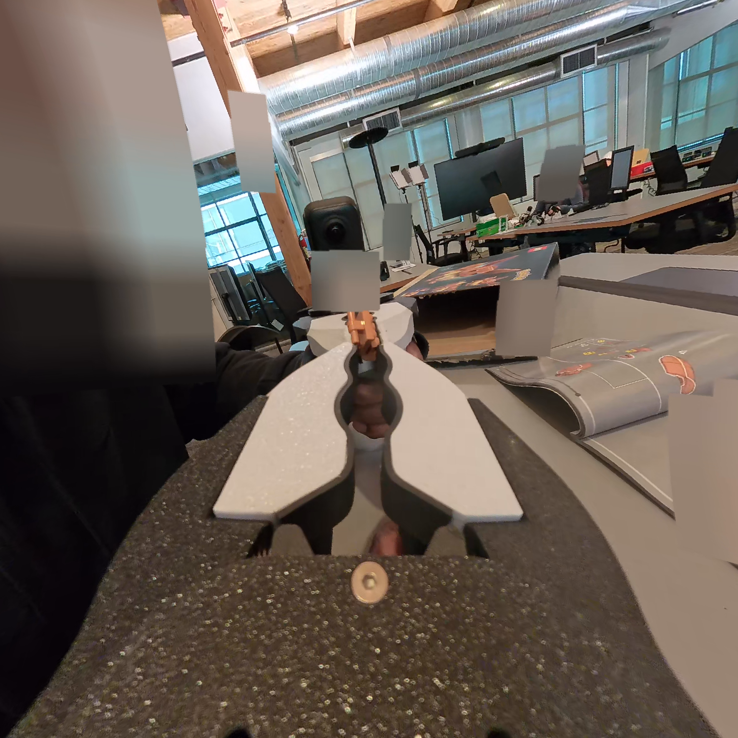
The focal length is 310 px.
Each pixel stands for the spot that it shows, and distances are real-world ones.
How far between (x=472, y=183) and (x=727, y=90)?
4252 millimetres

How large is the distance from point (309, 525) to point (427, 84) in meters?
5.927

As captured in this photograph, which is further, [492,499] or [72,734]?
[492,499]

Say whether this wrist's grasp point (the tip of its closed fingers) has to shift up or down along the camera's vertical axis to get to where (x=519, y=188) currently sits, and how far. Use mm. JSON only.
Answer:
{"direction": "up", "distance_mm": 2694}

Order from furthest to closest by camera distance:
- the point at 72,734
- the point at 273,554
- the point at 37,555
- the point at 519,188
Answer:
the point at 519,188, the point at 37,555, the point at 273,554, the point at 72,734

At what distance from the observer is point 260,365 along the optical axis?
36.9cm

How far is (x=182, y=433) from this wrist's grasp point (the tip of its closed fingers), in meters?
0.337

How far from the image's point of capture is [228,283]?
169.0 cm

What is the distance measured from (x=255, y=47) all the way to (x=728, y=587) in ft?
18.037

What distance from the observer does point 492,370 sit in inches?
14.04

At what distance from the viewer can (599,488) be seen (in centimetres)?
19.6

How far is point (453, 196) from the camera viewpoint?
4.779 meters

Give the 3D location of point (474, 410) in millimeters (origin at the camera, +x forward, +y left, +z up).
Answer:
(91, -31, -12)

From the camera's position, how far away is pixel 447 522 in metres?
0.064

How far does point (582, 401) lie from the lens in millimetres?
222

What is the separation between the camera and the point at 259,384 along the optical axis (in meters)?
0.347

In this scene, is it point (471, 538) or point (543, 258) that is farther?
point (543, 258)

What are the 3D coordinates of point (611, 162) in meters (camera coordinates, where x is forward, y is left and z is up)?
(2.672, -2.095, 1.783)

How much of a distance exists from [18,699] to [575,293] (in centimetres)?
71.4

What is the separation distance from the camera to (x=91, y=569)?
0.703ft

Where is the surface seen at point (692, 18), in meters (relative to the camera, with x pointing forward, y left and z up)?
(4.702, -4.906, 5.320)

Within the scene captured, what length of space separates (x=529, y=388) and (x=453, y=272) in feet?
1.144

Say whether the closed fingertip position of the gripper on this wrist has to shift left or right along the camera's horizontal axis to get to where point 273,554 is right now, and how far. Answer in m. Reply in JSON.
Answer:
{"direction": "left", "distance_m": 0.017}

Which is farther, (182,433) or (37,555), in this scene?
(182,433)

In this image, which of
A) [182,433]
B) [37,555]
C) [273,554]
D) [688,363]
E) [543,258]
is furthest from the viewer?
[543,258]

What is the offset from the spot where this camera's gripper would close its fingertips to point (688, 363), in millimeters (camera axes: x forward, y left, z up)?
(76, -227, -5)

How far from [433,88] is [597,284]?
219.89 inches
